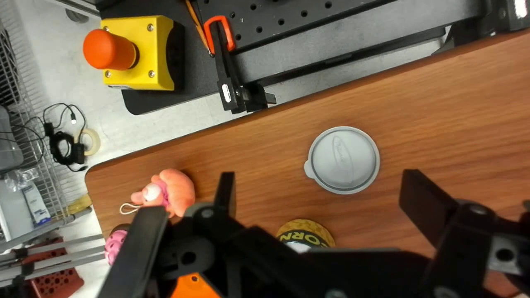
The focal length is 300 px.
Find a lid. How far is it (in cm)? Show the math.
Position in the image: (341, 166)
Edge pixels: (311, 147), (377, 173)
Span in pixels = sqrt((377 - 311)^2 + (173 - 147)^2) = 71 px
Actual span: about 6.5 cm
Depth = focal length * actual span / span in pixels = 300 * 6.5 / 71 = 27.5 cm
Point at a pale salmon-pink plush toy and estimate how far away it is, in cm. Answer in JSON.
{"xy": [168, 193], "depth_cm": 32.0}
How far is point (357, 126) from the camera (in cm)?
28.3
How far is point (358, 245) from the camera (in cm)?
30.2
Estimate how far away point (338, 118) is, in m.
0.286
